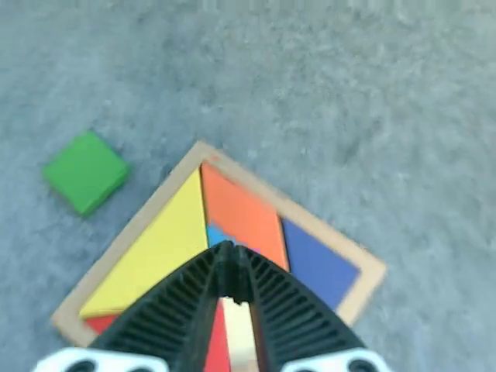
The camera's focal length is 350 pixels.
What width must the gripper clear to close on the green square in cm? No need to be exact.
4 cm
